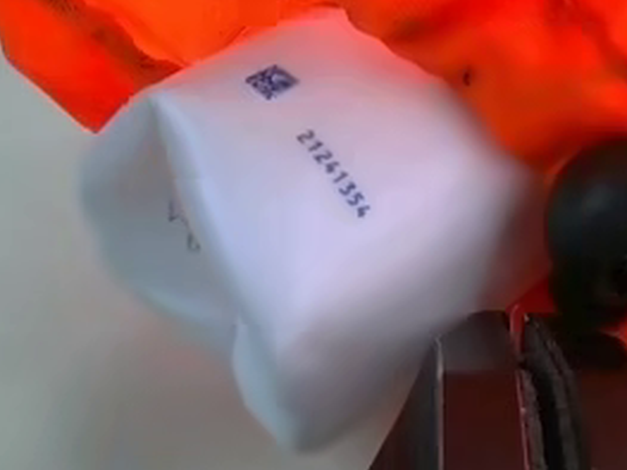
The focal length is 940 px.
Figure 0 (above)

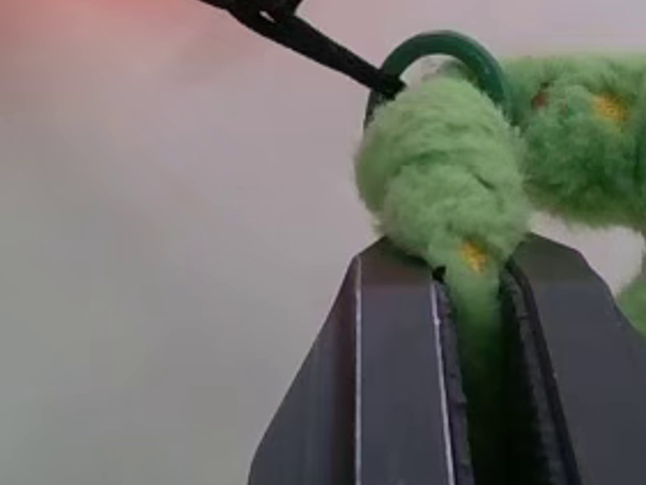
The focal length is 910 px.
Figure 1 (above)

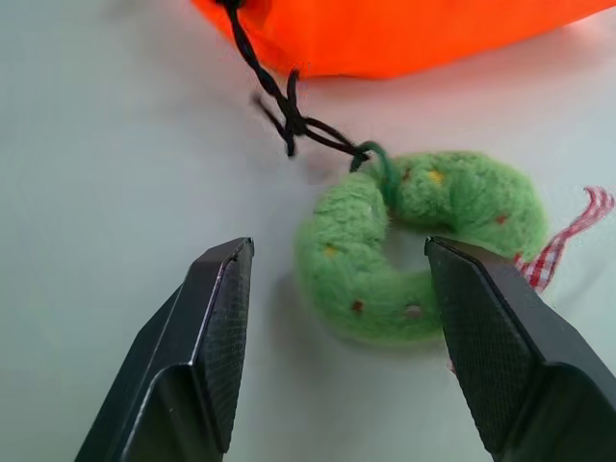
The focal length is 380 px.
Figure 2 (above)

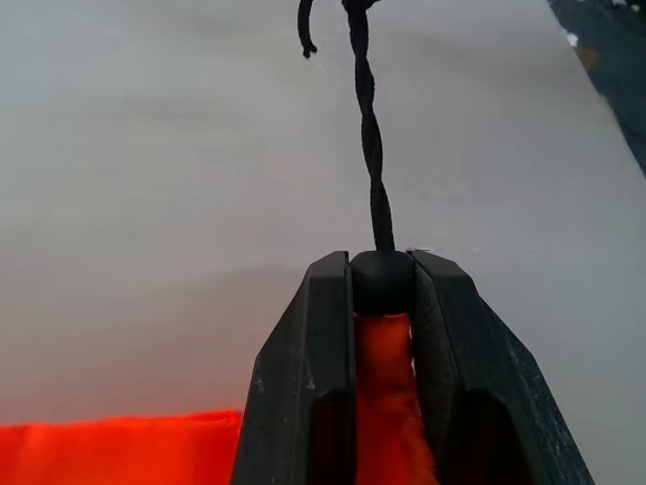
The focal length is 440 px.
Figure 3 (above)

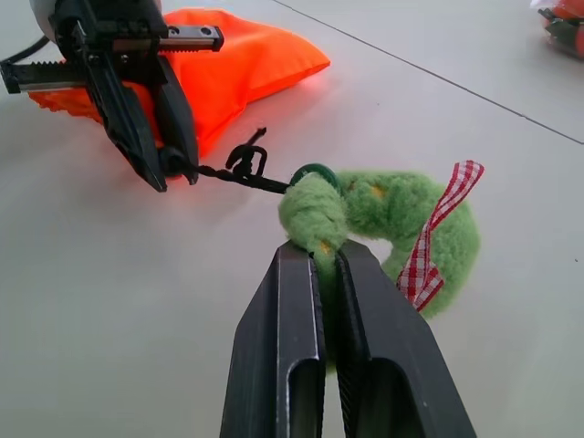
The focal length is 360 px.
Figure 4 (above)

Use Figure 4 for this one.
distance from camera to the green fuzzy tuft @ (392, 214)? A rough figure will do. That's 11 cm.
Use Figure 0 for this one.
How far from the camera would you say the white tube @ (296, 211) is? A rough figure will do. Close to 9 cm.
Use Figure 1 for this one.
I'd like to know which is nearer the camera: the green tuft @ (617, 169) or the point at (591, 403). The point at (591, 403) is nearer the lens.
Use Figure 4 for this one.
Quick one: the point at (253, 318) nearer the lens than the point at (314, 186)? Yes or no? yes
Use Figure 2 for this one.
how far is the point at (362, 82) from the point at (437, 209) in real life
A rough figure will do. 7 cm
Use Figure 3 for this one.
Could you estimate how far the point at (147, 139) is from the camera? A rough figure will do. The depth is 13 cm.
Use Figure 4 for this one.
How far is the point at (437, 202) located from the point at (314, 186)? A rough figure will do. About 4 cm.
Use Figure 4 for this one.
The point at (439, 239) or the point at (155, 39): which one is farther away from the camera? That would be the point at (155, 39).
